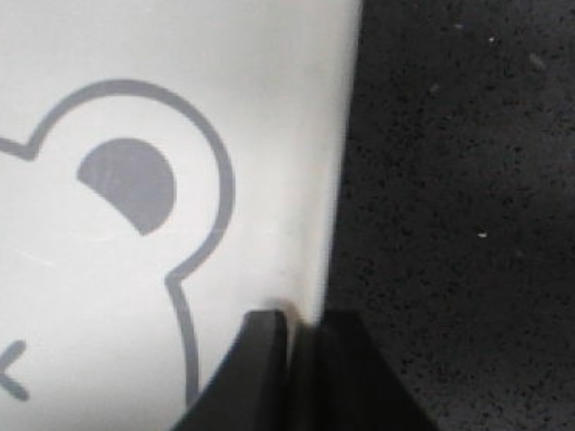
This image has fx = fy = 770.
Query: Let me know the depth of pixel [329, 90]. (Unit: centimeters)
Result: approximately 13.4 cm
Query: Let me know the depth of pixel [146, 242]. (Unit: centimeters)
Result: approximately 13.7 cm
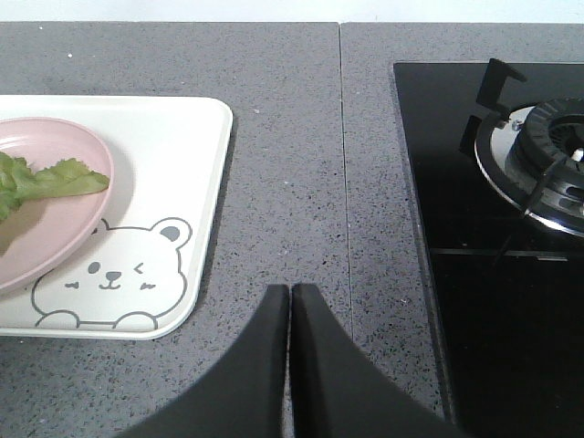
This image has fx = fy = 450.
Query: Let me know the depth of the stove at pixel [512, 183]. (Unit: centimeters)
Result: approximately 38.5 cm
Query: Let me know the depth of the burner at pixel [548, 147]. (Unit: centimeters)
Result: approximately 38.1 cm
